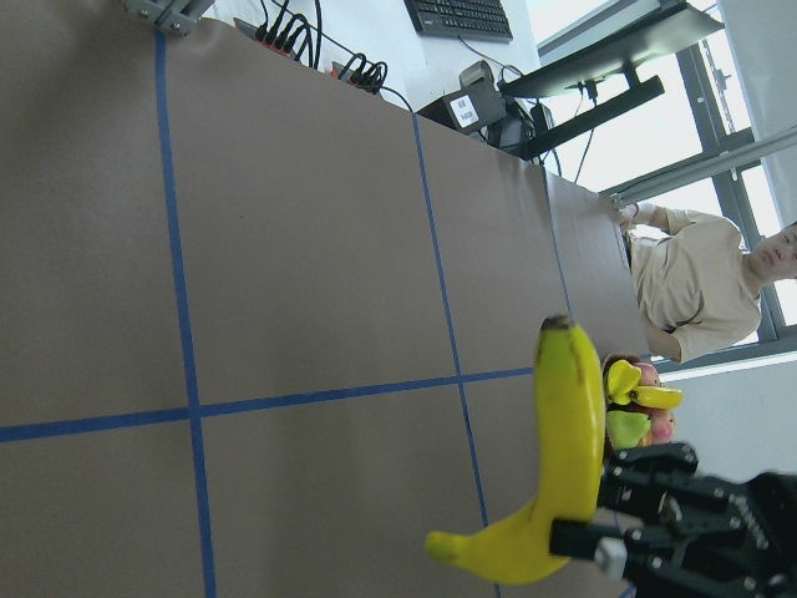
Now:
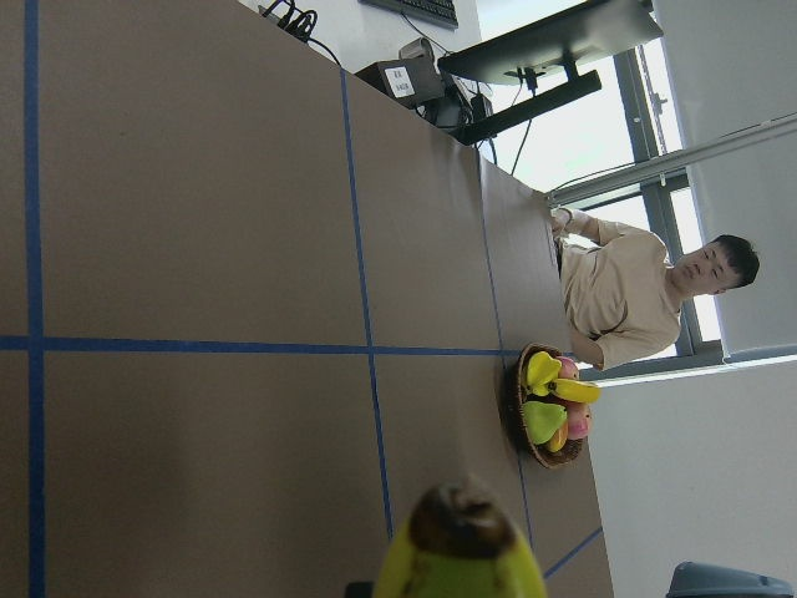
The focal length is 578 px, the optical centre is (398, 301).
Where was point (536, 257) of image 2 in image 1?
[607, 263]
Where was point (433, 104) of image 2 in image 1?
[496, 123]
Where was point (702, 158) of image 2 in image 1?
[776, 150]
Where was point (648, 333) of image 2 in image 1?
[726, 322]
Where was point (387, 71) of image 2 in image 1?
[452, 103]
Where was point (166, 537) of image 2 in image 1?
[306, 569]
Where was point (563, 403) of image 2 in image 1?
[646, 410]
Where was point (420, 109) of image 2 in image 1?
[483, 130]
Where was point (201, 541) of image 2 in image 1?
[334, 570]
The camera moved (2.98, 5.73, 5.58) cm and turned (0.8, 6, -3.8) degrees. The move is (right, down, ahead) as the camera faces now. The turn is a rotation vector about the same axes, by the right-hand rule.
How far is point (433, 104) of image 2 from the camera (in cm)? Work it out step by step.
Match in image 1: (496, 123)
Lens distortion: small
Corrected for the turn = (496, 123) rotated by (-0.8, -6, 3.8) degrees = (445, 139)
Disparity in y = 139 − 104 = 35 px
Pixels from centre = 139 − 301 = -162 px
Depth = (focal length × move down − pixels from centre × move ahead) ÷ disparity = (578 × 5.73 − (-162) × 5.58) ÷ 35 = (3311.94 − (-903.96)) ÷ 35 = 4215.9 ÷ 35 = 120.5 cm
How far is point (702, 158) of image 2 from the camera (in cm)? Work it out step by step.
Match in image 1: (776, 150)
Lens distortion: small
Corrected for the turn = (776, 150) rotated by (-0.8, -6, 3.8) degrees = (702, 189)
Disparity in y = 189 − 158 = 31 px
Pixels from centre = 189 − 301 = -112 px
Depth = (focal length × move down − pixels from centre × move ahead) ÷ disparity = (578 × 5.73 − (-112) × 5.58) ÷ 31 = (3311.94 − (-624.96)) ÷ 31 = 3936.9 ÷ 31 = 127.0 cm
